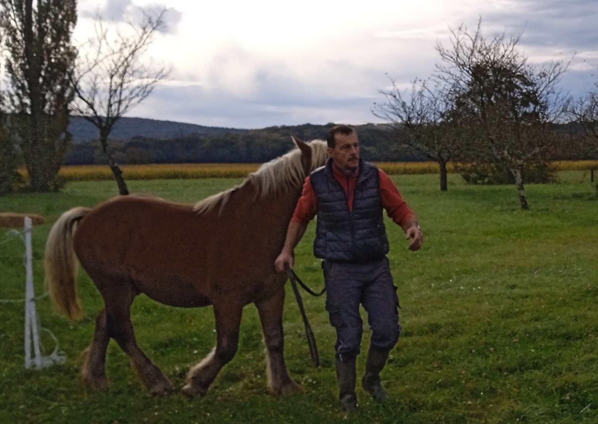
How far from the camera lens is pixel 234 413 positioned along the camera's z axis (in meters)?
4.79

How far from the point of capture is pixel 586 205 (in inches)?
805

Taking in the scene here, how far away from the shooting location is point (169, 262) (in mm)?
5071

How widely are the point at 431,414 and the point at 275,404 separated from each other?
112cm

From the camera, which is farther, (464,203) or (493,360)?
(464,203)

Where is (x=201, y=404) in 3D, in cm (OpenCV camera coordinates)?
(-73, 143, 500)

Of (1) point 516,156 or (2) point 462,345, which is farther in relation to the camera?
(1) point 516,156

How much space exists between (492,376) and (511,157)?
17.3m

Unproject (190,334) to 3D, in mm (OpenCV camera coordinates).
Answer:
(-1184, 1339, 7357)

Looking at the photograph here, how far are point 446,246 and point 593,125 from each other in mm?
14077

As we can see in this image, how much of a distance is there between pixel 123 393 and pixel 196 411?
85cm

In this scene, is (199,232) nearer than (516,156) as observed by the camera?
Yes

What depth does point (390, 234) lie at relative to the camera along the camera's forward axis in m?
15.4

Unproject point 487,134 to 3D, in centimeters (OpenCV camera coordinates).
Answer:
(660, -272, 2369)

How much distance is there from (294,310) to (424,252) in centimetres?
473

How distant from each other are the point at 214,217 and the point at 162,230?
423 millimetres

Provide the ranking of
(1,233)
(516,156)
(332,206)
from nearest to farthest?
(332,206) → (1,233) → (516,156)

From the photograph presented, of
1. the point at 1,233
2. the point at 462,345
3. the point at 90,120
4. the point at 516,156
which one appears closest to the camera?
the point at 462,345

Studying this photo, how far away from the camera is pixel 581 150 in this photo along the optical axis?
25.0 metres

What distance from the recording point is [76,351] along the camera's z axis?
6897mm

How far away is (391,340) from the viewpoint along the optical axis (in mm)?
4464

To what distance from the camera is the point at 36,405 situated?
207 inches

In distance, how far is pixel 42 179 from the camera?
105ft
